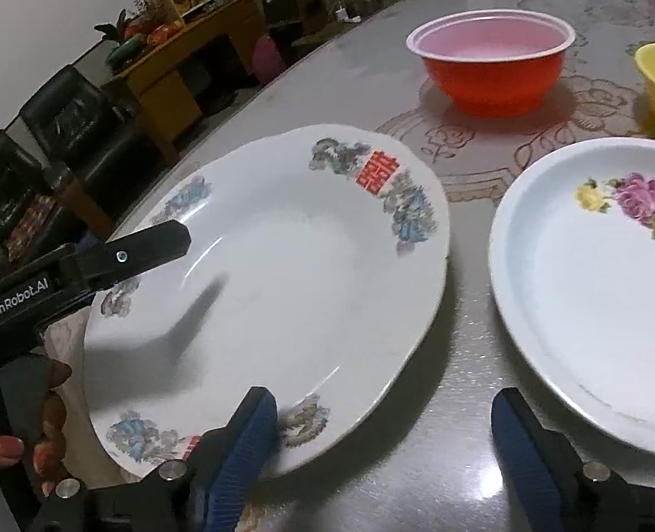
[request] Report the depth value at the dragon-patterned plate @ (272, 289). Give it in inches. A rough figure will do.
[reply] ~8 inches.
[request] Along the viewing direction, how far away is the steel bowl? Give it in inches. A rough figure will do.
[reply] Steel bowl not visible.
[request] How far is the rose plate from me, looking through this camera? Give it in inches. A rough figure will do.
[reply] ~5 inches.
